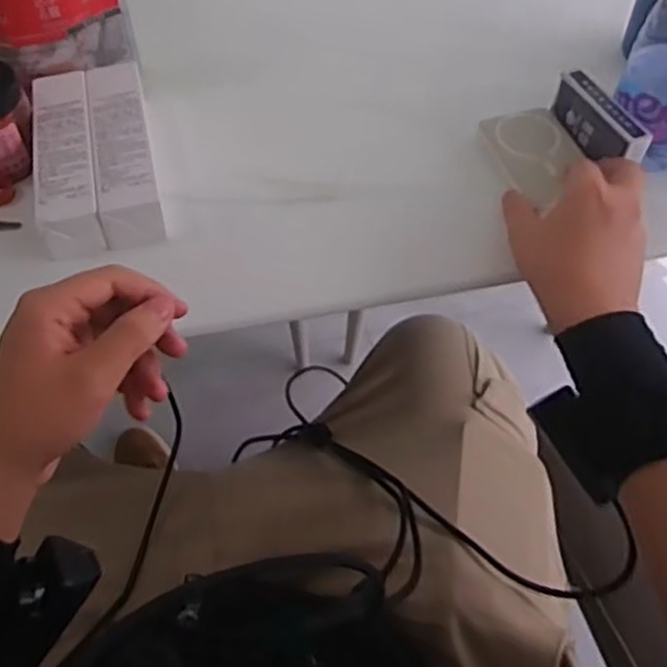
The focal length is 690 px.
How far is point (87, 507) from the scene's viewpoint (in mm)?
648

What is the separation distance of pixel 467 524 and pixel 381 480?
75mm

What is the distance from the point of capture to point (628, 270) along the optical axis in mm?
506

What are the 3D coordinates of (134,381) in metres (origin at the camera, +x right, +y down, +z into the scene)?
(-0.113, 0.025, 0.386)

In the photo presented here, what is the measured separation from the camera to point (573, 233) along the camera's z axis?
0.50 metres

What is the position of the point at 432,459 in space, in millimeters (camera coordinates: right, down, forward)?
(78, 99, 652)

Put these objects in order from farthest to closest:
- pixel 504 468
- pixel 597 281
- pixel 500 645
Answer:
pixel 504 468, pixel 500 645, pixel 597 281

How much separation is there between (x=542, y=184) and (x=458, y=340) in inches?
8.89

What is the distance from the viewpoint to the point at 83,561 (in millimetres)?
397

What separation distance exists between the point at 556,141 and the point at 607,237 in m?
0.15

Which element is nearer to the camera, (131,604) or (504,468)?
(131,604)

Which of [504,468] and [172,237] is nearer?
[172,237]

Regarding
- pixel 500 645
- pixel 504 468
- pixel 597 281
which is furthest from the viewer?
pixel 504 468

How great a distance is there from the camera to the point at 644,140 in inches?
22.14

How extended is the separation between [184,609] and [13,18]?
1.603ft

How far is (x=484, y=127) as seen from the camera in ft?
2.04

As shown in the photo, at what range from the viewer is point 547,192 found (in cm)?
58.4

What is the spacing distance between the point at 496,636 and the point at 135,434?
81.0cm

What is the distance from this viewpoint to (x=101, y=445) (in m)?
1.20

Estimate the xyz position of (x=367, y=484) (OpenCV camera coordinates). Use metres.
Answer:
(0.022, 0.119, 0.634)

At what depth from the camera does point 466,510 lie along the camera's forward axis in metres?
0.61

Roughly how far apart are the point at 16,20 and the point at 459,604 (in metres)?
0.58
